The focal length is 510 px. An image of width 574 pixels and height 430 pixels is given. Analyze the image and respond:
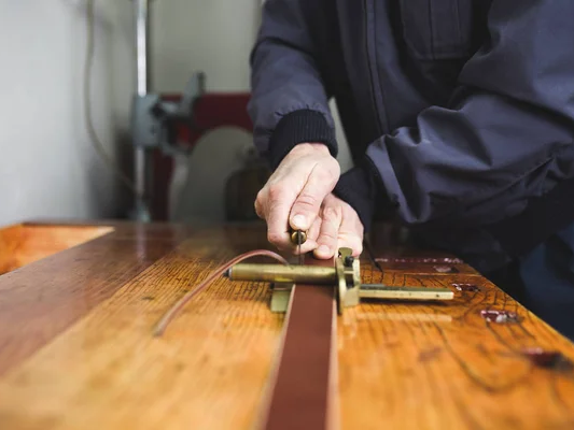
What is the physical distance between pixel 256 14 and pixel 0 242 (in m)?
1.15

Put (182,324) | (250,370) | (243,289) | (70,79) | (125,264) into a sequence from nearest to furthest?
1. (250,370)
2. (182,324)
3. (243,289)
4. (125,264)
5. (70,79)

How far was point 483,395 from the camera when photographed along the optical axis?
35 centimetres

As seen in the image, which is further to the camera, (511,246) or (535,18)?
(511,246)

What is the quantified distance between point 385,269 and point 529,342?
28 cm

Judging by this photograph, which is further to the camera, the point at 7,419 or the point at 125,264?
the point at 125,264

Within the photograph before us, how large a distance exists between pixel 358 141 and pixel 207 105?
2.69ft

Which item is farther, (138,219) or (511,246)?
(138,219)

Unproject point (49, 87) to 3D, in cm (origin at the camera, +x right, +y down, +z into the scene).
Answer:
(-55, -29, 119)

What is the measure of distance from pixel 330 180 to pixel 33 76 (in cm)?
79

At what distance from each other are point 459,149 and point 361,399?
0.42m

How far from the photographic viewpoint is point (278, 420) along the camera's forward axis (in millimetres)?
299

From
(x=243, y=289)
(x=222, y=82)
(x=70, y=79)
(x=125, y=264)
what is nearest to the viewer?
(x=243, y=289)

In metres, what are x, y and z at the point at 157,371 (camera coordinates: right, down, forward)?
(-0.09, 0.11, 0.38)

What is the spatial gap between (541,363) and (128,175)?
1.44 meters

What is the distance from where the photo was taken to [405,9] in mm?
749

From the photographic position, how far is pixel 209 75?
1.76 metres

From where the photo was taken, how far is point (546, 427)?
0.31m

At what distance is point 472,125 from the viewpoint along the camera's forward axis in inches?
25.4

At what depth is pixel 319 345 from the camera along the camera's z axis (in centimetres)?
40

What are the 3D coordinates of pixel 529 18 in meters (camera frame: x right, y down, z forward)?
(0.29, -0.23, 0.60)

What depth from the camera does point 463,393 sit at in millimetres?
347

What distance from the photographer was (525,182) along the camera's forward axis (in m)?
0.70
